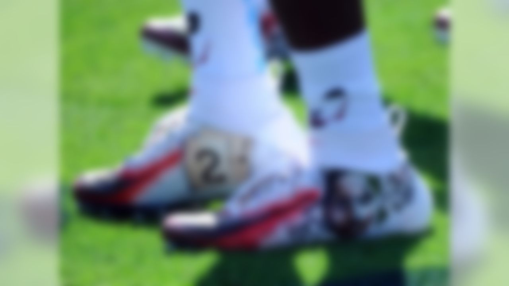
width (the white athletic sock at pixel (347, 108)) (m): 0.08
the red and white shoe at pixel (309, 208) longest visible dimension (m): 0.30
the black numeral print estimated length (m): 0.04
the white athletic sock at pixel (347, 108) depth (from camera) (m): 1.79
